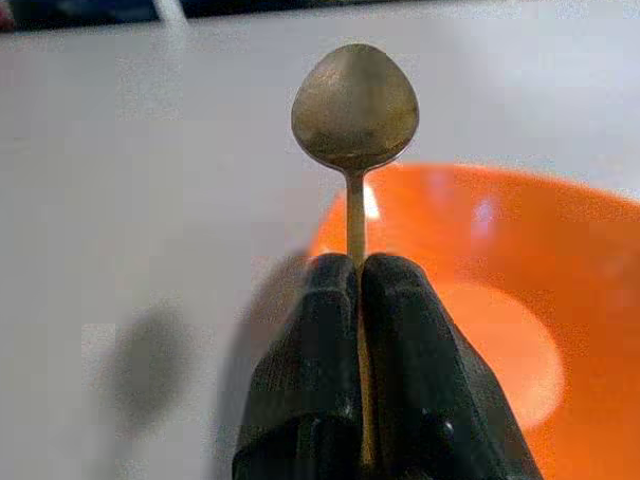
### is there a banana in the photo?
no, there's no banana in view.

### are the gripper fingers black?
yes, they're black.

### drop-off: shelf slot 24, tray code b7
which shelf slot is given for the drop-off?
the drop-off is shelf slot 24.

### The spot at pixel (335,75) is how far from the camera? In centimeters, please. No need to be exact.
14 cm.

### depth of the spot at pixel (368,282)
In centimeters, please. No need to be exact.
9 cm.

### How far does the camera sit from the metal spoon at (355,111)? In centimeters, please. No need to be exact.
13 cm.

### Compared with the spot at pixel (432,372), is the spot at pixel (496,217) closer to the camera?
Nope.

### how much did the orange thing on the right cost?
i can't tell its price from a photo.

